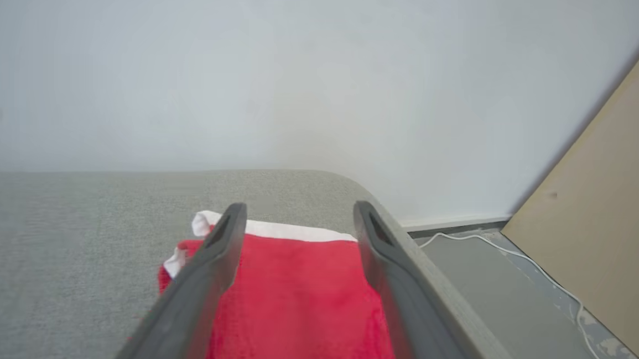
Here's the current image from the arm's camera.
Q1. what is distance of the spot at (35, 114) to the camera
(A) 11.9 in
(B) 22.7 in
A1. A

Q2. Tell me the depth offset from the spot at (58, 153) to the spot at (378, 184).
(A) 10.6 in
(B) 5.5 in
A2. A

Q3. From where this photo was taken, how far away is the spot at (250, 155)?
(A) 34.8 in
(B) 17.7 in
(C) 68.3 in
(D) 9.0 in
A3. B

